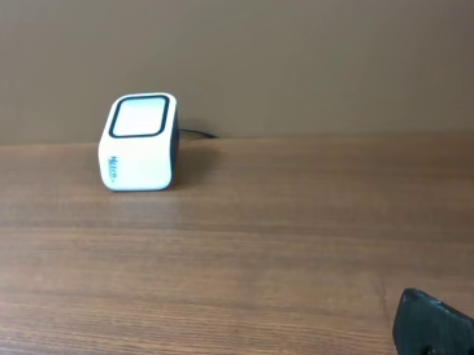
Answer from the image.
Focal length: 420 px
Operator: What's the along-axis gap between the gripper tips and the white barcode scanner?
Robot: 402 mm
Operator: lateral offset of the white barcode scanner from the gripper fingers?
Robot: 67 mm to the left
